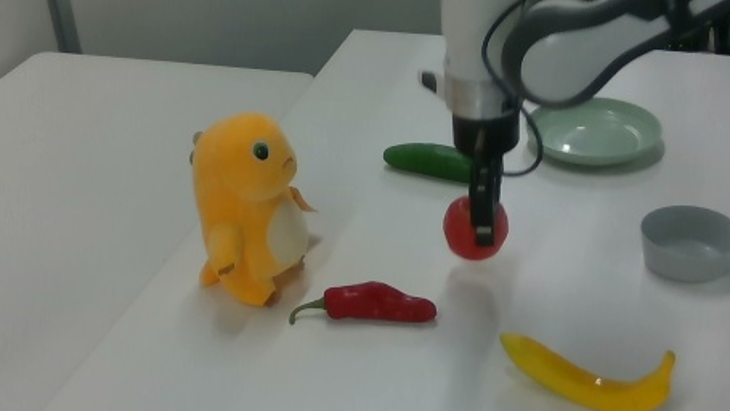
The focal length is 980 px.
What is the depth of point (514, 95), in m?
1.052
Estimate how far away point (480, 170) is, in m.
1.113
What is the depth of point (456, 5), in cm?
99.4
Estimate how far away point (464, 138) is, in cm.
109.8
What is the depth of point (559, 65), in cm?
90.4
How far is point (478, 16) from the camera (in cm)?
98.9
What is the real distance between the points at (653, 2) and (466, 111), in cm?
24.7
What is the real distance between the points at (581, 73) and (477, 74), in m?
0.147
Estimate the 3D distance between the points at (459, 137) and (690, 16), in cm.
29.8
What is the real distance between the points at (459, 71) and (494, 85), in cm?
4.0
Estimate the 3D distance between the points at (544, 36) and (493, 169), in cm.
22.8
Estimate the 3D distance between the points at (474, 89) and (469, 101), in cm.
1.7
